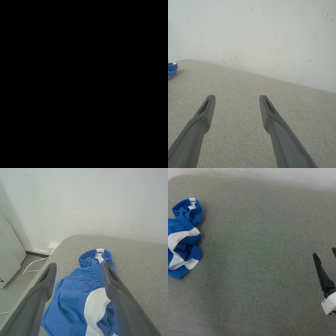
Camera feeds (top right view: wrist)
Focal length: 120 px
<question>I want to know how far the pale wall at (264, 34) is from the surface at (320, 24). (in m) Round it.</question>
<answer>0.21 m</answer>
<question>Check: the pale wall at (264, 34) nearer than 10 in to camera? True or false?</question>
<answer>False</answer>
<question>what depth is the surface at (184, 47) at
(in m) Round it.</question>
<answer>0.78 m</answer>
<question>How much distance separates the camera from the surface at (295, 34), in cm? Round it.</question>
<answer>46 cm</answer>
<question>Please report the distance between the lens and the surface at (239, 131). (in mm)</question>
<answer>238 mm</answer>
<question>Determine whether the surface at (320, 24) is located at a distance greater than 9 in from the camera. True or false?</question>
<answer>True</answer>
